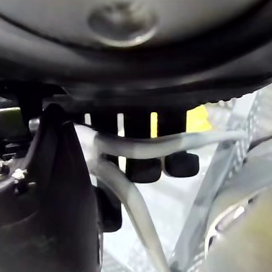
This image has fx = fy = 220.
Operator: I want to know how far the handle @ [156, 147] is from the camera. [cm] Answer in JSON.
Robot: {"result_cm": 10.3}
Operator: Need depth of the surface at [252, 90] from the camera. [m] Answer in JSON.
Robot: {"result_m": 0.076}
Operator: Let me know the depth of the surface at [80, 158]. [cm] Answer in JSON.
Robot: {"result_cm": 6.8}
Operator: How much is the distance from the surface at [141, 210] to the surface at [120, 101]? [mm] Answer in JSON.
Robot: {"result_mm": 63}
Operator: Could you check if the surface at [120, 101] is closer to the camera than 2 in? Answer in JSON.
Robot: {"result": false}
